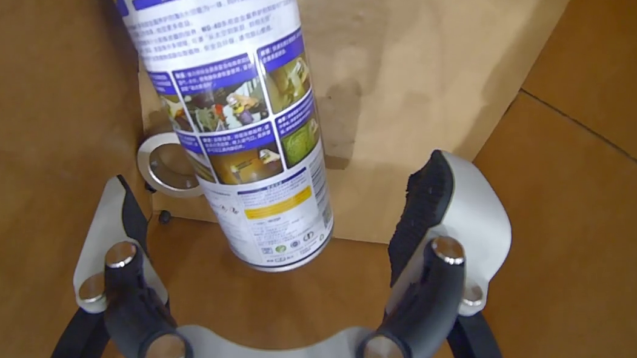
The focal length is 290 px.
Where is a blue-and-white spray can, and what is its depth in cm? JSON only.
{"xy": [223, 49], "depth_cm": 8.9}
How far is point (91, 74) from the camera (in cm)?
11.0
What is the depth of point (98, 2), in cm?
10.6
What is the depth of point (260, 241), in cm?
13.7
